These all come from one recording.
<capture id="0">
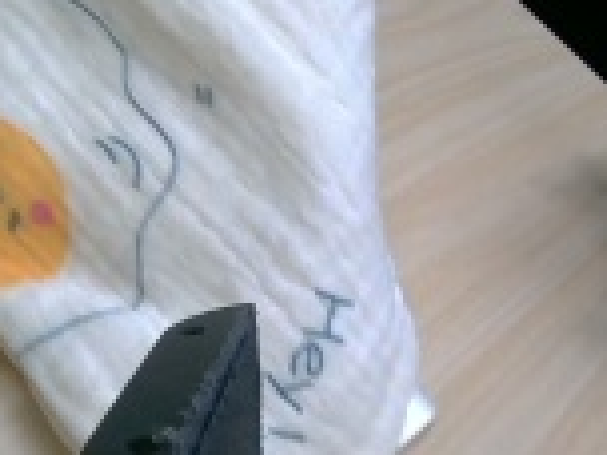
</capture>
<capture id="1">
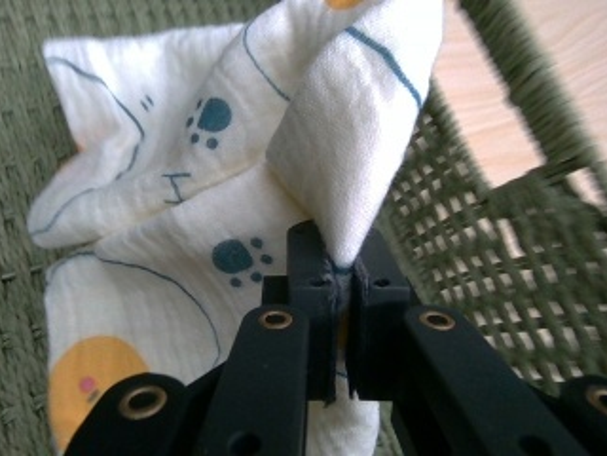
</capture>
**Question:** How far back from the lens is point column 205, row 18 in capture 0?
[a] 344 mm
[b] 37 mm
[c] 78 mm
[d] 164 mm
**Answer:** [d]

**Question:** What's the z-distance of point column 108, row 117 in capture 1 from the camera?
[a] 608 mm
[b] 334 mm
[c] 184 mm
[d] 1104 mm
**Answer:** [c]

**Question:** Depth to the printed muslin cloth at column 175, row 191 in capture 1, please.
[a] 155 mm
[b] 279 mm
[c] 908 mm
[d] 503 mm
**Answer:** [a]

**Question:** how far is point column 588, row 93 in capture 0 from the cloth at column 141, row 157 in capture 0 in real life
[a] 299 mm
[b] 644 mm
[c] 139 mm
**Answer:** [a]

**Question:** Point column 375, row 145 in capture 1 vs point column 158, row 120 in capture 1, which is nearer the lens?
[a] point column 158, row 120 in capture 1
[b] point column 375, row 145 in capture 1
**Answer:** [b]

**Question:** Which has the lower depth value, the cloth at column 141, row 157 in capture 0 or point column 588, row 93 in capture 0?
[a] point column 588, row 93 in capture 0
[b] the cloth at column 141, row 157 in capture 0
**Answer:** [b]

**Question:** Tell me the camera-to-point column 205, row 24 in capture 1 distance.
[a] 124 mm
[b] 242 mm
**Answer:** [b]

